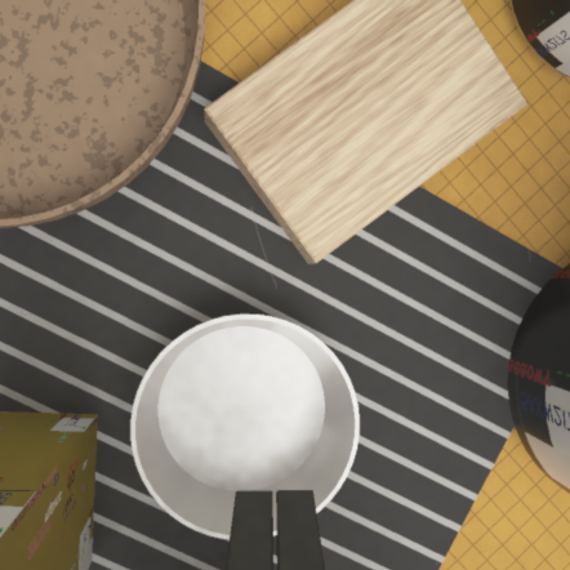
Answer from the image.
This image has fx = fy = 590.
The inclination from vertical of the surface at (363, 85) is 90 degrees.
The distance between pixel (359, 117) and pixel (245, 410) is 111mm.
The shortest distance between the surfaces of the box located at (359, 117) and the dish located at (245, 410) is 23mm.
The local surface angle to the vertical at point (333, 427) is 13 degrees.
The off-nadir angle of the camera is 7 degrees.
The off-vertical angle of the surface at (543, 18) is 0 degrees.
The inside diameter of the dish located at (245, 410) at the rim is 71mm.
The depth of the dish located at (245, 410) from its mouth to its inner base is 27mm.
